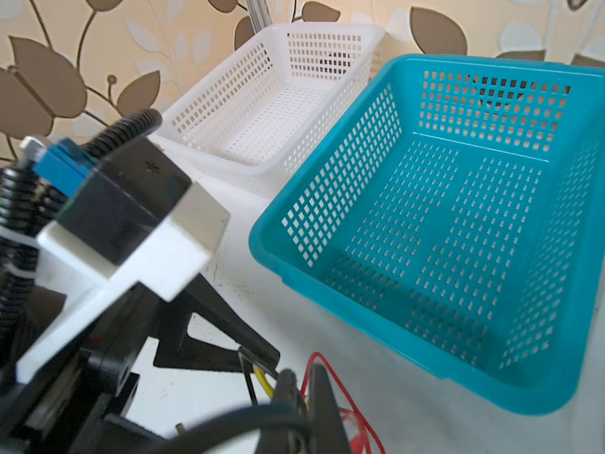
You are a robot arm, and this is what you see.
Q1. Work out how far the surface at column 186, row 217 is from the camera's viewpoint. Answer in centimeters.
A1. 10.6 cm

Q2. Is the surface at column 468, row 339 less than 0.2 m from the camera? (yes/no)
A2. no

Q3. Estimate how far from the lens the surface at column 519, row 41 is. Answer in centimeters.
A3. 42.7 cm

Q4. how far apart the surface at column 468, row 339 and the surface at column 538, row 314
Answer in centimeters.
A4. 7.2 cm

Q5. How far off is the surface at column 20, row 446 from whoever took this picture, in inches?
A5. 4.4 in

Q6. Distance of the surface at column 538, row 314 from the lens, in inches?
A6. 10.4 in

